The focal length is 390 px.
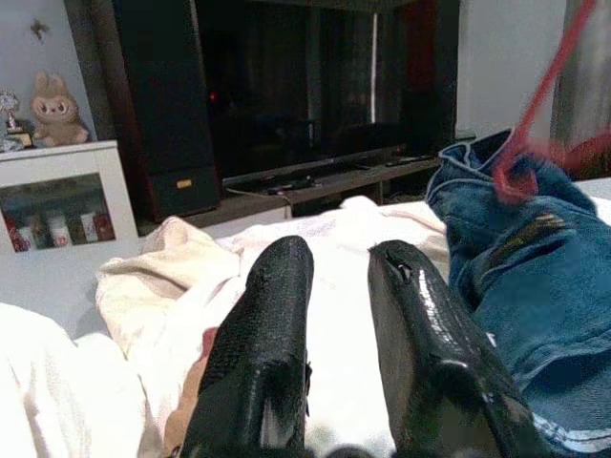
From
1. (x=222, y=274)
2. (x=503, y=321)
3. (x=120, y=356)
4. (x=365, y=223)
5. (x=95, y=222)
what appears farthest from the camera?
(x=95, y=222)

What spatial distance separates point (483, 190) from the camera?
0.850 ft

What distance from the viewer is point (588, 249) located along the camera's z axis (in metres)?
0.203

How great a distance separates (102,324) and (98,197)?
0.863 metres

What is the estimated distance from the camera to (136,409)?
22.6cm

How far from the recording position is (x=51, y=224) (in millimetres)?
1121

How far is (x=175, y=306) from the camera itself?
0.335 metres

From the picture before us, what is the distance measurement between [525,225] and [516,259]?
0.92 inches

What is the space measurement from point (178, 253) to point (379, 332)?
0.420 metres

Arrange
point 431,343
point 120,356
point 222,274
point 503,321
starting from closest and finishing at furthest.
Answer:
point 431,343 → point 503,321 → point 120,356 → point 222,274

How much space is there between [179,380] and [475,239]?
0.214 meters

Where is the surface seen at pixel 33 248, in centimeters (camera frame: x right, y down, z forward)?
(-79.2, 5.8, 109.1)

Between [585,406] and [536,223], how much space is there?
0.102m

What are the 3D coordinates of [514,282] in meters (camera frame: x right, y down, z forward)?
(0.111, 0.030, 0.210)

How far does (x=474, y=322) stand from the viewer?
68 millimetres

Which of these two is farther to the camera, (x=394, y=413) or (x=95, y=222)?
(x=95, y=222)

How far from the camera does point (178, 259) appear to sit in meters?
0.453

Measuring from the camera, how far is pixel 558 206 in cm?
22.5

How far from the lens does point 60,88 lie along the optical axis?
4.100 feet

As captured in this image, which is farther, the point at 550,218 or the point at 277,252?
the point at 550,218

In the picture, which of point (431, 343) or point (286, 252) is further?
point (286, 252)

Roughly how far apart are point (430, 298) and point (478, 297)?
191 millimetres

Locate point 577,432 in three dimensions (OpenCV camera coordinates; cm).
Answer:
(10.3, 7.9, 14.9)
